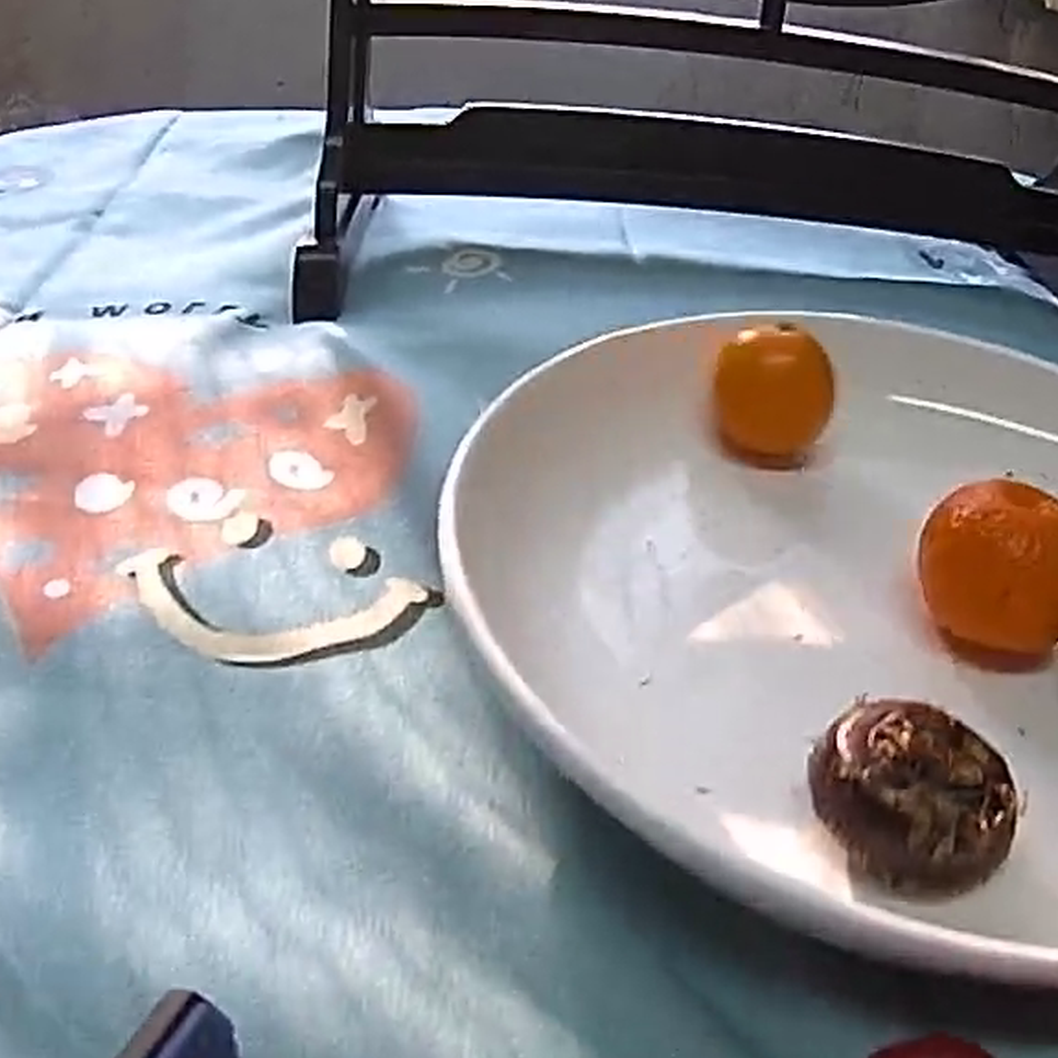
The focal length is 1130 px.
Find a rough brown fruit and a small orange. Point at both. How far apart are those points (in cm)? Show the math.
Rough brown fruit: pixel (911, 793), depth ≈ 21.0 cm
Small orange: pixel (773, 394), depth ≈ 32.3 cm
Gap across the image ≈ 10.7 cm
Depth gap = 32.3 − 21.0 = 11.3 cm
Straight-line distance = √(gap across the image² + depth gap²) = √(10.7² + 11.3²) = 15.6 cm
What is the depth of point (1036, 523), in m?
0.266
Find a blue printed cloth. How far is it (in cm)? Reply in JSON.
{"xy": [15, 808], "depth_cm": 20.7}
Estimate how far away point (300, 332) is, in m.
0.368
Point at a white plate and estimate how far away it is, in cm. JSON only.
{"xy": [641, 661], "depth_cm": 26.2}
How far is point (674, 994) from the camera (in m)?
0.203
